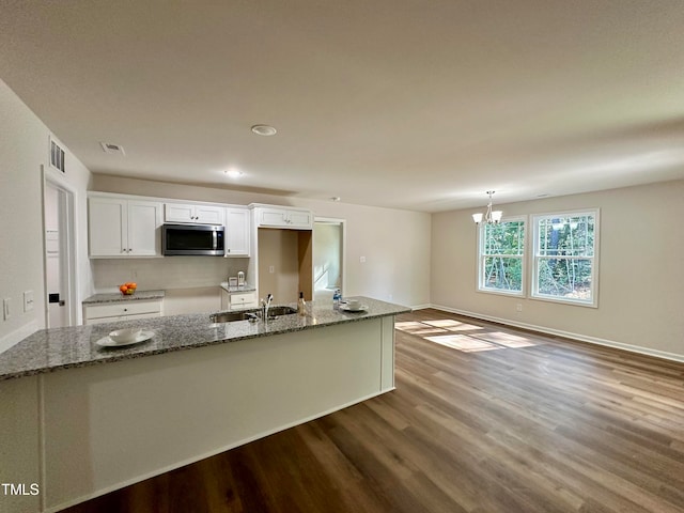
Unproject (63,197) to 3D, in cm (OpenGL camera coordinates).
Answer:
(-270, 57, -281)

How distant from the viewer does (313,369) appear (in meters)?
2.52

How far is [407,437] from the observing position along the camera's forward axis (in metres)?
2.25

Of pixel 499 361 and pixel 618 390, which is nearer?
pixel 618 390

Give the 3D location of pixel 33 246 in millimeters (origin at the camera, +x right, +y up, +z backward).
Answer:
(-2132, 70, -2010)

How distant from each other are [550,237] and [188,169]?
228 inches

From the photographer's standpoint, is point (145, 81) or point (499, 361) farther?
point (499, 361)

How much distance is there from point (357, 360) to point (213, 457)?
4.45ft

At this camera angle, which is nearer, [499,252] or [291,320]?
[291,320]

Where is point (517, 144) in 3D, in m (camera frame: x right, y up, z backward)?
(1.57, 0.99, -2.59)

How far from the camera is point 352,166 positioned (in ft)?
10.8

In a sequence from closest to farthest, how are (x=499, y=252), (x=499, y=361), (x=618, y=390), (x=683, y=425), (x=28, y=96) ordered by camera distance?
1. (x=28, y=96)
2. (x=683, y=425)
3. (x=618, y=390)
4. (x=499, y=361)
5. (x=499, y=252)

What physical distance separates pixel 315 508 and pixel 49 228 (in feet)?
15.1

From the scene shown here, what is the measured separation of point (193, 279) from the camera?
14.2 ft

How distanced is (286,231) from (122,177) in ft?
7.96

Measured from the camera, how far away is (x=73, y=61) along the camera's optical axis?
1469mm

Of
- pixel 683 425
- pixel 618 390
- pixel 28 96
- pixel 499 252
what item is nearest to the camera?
pixel 28 96

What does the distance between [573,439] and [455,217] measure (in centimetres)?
500

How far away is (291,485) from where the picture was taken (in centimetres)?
179

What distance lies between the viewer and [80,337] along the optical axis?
6.26 ft

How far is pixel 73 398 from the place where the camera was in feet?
5.44

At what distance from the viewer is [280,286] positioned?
17.0 feet

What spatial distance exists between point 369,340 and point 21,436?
2360mm
